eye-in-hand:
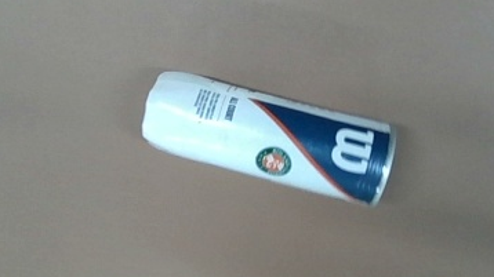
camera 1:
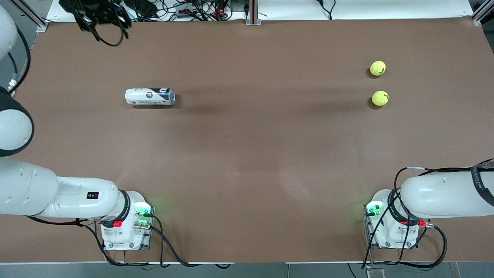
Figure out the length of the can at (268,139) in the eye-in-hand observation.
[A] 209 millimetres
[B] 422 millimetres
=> A
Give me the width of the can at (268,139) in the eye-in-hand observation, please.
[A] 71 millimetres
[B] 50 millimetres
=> A
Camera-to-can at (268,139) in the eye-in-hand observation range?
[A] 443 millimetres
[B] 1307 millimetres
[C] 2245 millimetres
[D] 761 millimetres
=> A
